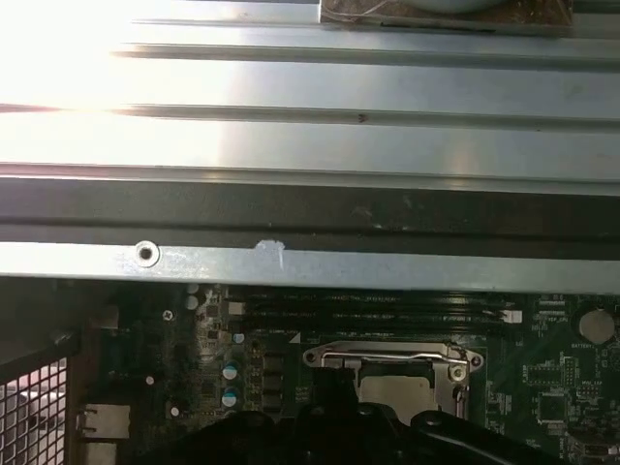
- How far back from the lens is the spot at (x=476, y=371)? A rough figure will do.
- 9 in
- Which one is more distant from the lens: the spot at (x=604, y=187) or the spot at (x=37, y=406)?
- the spot at (x=604, y=187)
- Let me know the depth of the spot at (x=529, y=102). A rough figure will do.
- 10 in
